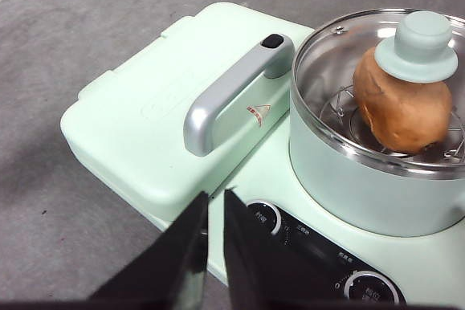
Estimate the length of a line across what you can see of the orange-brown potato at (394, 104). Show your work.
Physical span ≈ 7.6 cm
Edges: (353, 83), (446, 130)
Apparent span = √((446 - 353)² + (130 - 83)²) = 104 px
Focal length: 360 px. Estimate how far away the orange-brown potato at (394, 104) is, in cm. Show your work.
Depth = focal length · physical span / apparent span = 360 · 7.6 / 104 = 26.3 cm
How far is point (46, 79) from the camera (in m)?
0.540
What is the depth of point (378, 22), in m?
0.297
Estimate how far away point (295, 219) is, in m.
0.285
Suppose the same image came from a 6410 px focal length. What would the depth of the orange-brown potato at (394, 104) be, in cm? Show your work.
Depth = focal length · physical span / apparent span = 6410 · 7.6 / 104 = 468.4 cm
